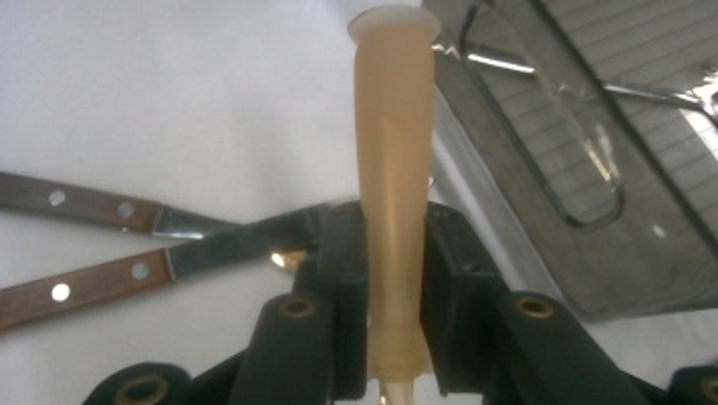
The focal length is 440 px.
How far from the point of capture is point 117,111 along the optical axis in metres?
0.188

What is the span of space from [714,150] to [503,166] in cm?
10.9

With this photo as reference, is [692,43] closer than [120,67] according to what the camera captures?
No

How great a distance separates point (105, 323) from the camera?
0.159 meters

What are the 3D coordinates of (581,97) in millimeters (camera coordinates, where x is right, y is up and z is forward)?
(61, 29, 121)

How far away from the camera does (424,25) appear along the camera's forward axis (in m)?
0.086

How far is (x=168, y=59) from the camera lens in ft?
0.653

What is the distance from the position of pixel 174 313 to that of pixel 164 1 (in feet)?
0.488

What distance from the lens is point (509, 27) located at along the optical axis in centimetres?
13.9

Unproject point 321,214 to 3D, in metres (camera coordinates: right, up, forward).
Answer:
(-0.015, -0.005, 0.174)

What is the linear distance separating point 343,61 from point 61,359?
0.545 feet

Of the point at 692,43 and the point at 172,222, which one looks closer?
the point at 172,222

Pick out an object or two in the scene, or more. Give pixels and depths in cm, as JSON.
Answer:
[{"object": "tan plastic-handled utensil", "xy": [390, 178], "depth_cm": 7.8}]

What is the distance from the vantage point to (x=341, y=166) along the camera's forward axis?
0.615 feet

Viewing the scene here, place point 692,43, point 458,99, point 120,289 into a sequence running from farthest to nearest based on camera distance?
point 692,43, point 458,99, point 120,289

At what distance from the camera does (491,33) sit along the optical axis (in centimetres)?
14.9

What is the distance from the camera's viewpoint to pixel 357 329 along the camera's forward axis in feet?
0.219

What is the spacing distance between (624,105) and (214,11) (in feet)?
0.653
